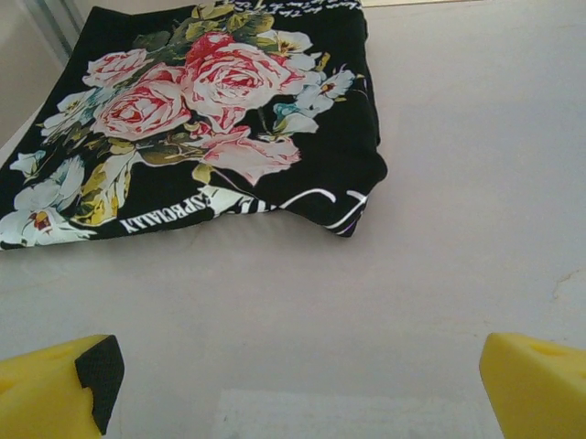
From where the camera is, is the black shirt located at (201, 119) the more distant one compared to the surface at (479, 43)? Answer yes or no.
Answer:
No.
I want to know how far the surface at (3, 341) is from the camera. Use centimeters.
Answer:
Around 17.3cm.
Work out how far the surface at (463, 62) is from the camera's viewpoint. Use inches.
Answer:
Around 11.5in.
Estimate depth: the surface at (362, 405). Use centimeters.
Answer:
Around 14.1cm.
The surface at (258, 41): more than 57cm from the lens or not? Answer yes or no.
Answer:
No.
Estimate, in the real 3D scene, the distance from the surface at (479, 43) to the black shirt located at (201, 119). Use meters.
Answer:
Around 0.257m.
